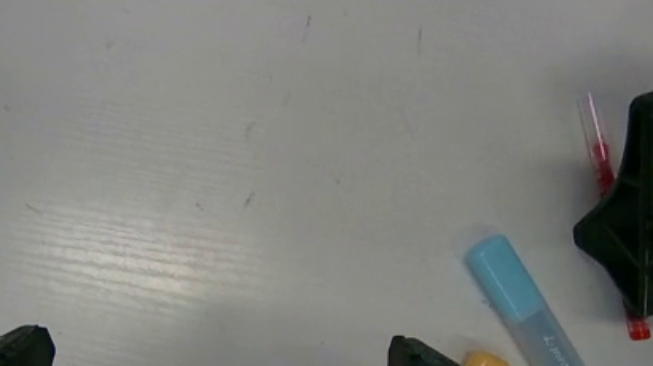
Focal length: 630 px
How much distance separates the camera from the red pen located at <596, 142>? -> 351 mm.
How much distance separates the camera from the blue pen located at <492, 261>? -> 331 mm.
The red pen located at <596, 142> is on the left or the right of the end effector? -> Right.
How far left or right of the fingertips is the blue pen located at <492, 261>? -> 139 mm to the right.
